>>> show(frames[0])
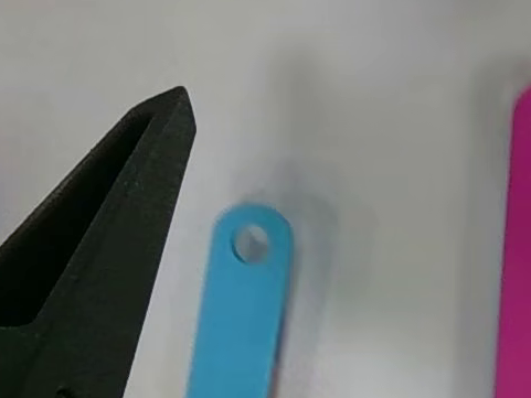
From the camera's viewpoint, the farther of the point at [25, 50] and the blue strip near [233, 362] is the point at [25, 50].
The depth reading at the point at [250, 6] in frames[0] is 194 millimeters.
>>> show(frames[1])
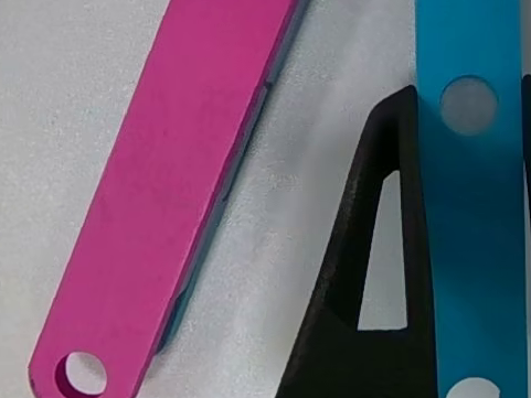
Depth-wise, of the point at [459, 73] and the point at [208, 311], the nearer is the point at [459, 73].
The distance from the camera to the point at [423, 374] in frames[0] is 181 millimeters.
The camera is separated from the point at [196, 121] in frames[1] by 127 millimeters.
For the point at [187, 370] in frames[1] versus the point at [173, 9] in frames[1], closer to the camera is the point at [173, 9] in frames[1].
